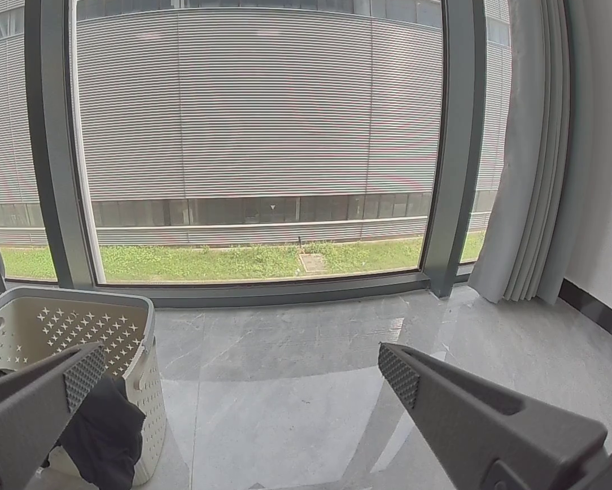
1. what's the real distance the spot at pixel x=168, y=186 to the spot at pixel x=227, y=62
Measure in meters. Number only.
0.475
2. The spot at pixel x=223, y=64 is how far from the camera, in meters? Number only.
0.810
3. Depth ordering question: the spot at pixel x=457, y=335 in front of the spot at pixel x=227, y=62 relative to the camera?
No.
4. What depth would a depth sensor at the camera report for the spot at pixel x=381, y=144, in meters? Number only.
1.089
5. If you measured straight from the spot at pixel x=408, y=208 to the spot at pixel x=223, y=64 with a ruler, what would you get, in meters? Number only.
0.923
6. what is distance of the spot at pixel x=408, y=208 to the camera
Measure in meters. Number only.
1.246
